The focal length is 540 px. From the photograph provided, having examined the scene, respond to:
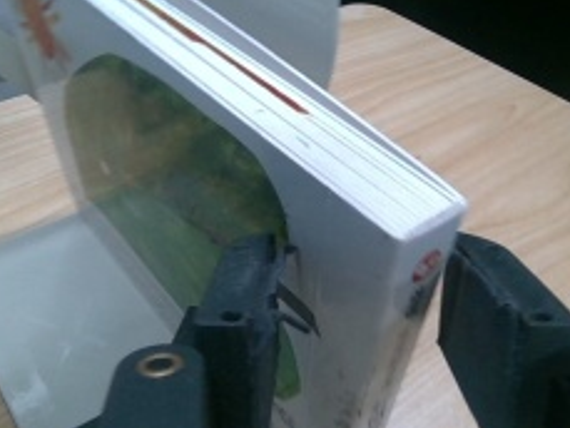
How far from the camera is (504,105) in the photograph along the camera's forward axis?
0.357 metres

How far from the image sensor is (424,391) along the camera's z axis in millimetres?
200

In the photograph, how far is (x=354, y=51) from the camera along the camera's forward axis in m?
0.404

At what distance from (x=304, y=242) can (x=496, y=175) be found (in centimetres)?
24.0

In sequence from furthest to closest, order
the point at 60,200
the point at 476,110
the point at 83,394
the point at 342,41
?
1. the point at 342,41
2. the point at 476,110
3. the point at 60,200
4. the point at 83,394

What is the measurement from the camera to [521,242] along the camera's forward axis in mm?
262

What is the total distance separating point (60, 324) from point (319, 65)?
16.2 centimetres

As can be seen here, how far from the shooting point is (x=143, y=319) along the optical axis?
0.705 ft

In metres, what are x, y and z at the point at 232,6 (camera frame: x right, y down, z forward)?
(-0.011, -0.045, 0.121)

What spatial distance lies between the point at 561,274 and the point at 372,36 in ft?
0.821

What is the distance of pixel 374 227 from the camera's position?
78 mm

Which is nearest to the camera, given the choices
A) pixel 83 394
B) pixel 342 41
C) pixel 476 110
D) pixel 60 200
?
pixel 83 394

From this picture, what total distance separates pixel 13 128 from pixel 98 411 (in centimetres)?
19.1

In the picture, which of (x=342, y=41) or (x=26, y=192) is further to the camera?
(x=342, y=41)

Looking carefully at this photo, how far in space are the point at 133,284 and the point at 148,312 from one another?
0.051 ft

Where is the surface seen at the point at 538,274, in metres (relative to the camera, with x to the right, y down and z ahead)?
(0.119, 0.029, 0.247)

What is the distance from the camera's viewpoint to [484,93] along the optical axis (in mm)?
368

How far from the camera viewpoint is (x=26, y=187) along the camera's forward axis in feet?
0.901

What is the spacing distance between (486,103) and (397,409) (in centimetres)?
23.8

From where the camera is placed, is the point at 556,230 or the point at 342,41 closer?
the point at 556,230

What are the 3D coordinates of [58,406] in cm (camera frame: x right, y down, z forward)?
(-7.9, 6.7, 18.7)

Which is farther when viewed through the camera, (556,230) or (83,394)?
(556,230)

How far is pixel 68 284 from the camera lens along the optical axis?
0.743 ft
